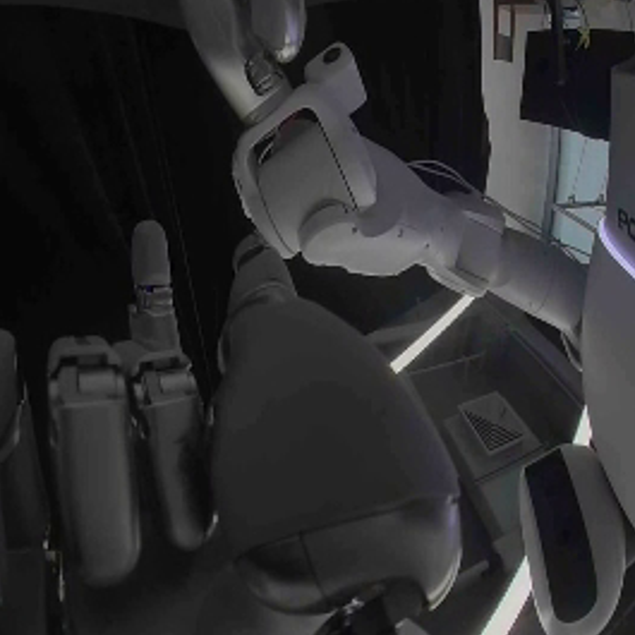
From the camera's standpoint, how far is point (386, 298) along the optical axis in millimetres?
1574

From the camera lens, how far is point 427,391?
290.0 centimetres

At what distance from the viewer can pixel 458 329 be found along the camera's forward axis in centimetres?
338.7

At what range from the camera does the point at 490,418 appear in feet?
9.038

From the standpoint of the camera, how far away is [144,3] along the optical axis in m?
0.363

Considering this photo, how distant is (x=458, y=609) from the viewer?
1990 millimetres

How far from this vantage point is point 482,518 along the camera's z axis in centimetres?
236.9
